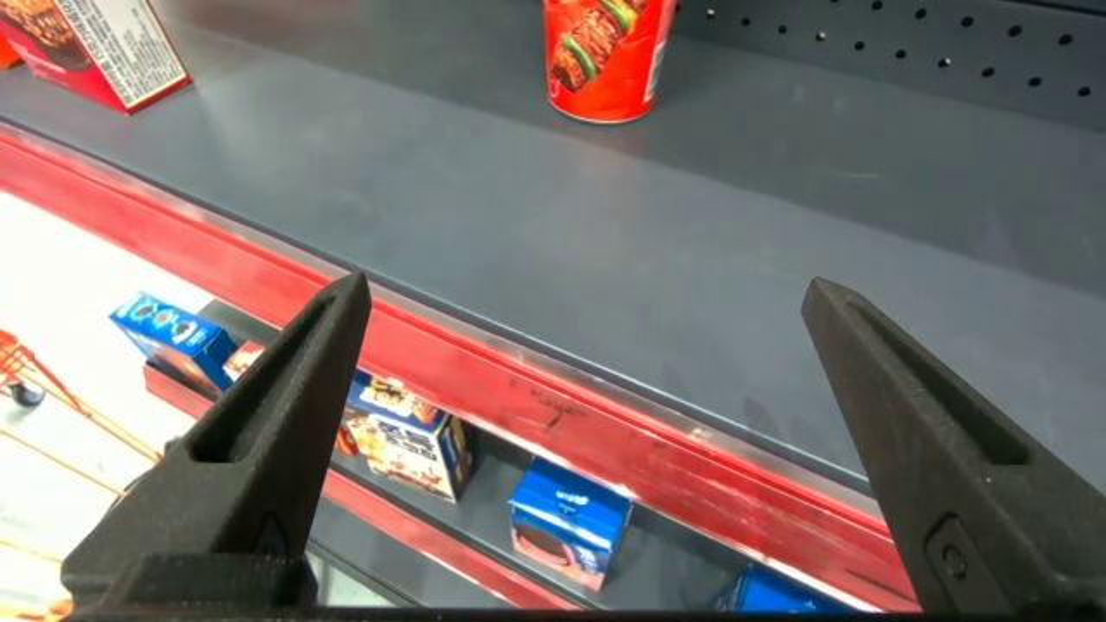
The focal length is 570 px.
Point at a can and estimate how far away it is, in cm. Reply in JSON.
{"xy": [605, 33], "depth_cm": 29.0}
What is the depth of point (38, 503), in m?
1.134
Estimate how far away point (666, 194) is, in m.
0.292
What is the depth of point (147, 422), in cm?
118.7
